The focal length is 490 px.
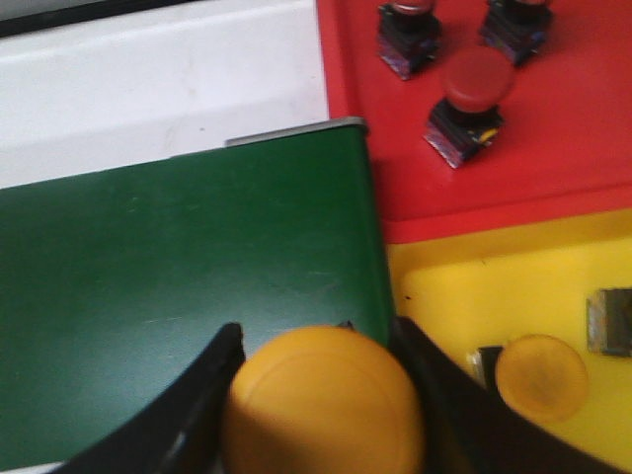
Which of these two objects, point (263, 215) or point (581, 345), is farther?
point (581, 345)

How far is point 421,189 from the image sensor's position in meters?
0.322

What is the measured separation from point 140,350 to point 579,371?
20.1cm

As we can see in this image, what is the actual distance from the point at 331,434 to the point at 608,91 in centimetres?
34.3

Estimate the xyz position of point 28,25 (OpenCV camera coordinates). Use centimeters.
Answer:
(-23.5, -16.5, 40.3)

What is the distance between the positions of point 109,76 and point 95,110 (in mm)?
30

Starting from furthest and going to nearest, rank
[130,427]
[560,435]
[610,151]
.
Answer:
[610,151]
[560,435]
[130,427]

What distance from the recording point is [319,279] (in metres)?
0.243

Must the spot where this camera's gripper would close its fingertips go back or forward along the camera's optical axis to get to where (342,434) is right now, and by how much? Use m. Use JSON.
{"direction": "back", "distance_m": 0.039}

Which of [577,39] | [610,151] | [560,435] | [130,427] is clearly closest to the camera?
[130,427]

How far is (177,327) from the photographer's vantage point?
243 millimetres

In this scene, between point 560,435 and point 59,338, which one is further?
point 560,435

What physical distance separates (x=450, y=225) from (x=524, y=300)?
0.219 ft

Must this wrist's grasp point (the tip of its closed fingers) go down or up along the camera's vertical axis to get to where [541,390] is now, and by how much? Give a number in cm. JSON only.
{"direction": "down", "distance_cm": 3.8}

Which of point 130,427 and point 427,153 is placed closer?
point 130,427

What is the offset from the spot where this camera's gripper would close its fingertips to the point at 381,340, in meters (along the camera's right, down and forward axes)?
(0.030, 0.023, 0.116)

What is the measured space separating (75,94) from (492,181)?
1.035ft

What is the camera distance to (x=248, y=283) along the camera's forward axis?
24.7 centimetres

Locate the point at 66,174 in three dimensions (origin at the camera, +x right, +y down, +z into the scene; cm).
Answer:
(-17.9, -3.7, 35.7)

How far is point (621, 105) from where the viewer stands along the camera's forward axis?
32.6 centimetres

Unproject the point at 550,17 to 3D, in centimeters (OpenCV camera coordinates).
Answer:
(15.2, -13.4, 31.5)

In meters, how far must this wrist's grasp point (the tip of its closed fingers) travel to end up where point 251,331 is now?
0.129

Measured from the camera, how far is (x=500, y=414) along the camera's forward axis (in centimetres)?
7.4

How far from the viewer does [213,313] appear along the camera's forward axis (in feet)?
0.800

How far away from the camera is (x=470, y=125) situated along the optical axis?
0.285 meters

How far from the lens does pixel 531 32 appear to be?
12.28 inches

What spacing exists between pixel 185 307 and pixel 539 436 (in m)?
0.203
